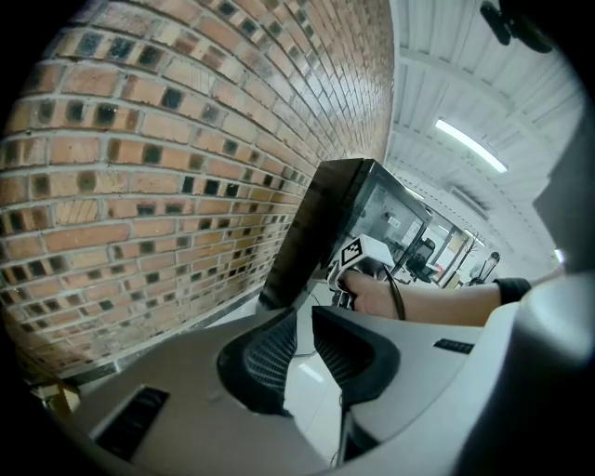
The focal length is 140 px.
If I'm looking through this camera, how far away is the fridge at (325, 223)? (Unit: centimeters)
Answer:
The camera is 43.2 centimeters from the fridge at (325, 223).
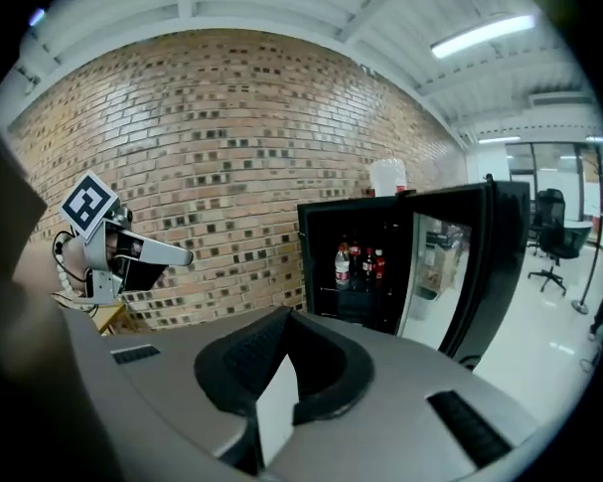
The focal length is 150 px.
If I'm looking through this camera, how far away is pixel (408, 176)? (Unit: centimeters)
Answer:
The camera is 130.6 centimeters from pixel (408, 176).
